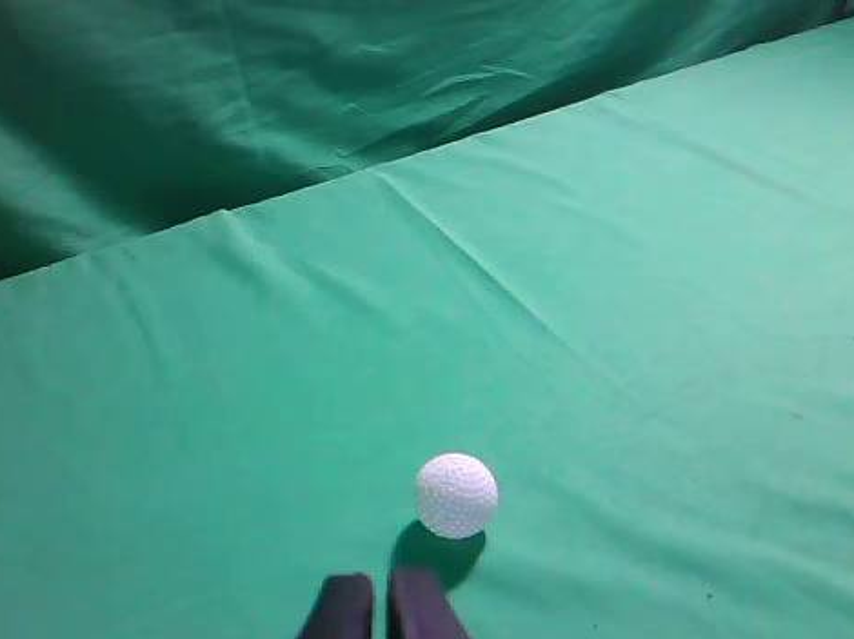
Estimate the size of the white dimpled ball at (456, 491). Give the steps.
Real span ≈ 3.9 cm
Opposite edges: (456, 454), (456, 538)
Span in pixels = 538 - 454 = 84 px
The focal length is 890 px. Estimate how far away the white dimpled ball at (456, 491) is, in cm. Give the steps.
Distance from the camera = focal length · real span / span in pixels = 890 · 3.9 / 84 = 41.3 cm
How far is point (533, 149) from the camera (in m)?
0.747
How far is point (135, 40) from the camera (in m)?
0.656
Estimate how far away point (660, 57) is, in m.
0.852
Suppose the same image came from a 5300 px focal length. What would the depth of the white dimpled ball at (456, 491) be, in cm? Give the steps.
Distance from the camera = focal length · real span / span in pixels = 5300 · 3.9 / 84 = 246.1 cm
